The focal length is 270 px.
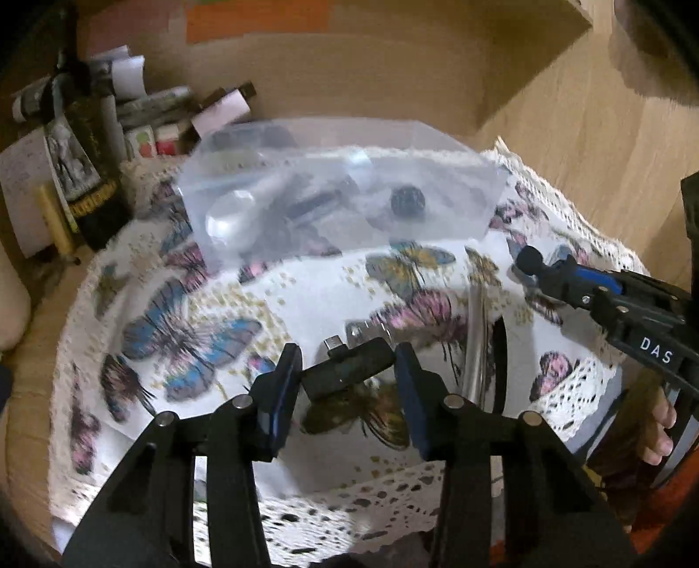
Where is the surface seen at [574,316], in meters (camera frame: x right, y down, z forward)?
(0.204, 0.030, 0.182)

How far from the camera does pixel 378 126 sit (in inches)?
11.49

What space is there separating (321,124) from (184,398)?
11.63 inches

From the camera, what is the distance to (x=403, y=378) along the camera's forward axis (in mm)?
99

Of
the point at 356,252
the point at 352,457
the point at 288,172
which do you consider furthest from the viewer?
the point at 356,252

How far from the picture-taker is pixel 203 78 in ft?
0.855

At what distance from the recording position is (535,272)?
15.1cm

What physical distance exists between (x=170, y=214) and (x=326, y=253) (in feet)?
0.568

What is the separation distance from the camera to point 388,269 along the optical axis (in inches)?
7.97

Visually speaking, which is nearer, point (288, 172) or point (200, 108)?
point (288, 172)

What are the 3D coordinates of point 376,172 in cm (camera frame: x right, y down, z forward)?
(1.8, -7.4, 16.8)

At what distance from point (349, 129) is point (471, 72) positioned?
1.040ft

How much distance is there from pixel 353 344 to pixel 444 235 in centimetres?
13.8

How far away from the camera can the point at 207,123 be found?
25.8cm

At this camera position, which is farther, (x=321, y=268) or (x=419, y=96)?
(x=419, y=96)

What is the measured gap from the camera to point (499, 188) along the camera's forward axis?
0.207 metres

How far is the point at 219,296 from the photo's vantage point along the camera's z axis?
0.170 metres

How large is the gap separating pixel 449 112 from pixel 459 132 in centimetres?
5.1

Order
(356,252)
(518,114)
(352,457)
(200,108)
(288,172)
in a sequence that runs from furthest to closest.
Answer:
(518,114)
(200,108)
(356,252)
(288,172)
(352,457)

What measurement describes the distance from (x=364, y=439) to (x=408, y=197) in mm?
164

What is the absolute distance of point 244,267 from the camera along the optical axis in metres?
0.190

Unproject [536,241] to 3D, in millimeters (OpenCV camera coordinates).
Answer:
(220, -50, 261)

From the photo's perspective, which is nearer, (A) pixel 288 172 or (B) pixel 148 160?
(A) pixel 288 172
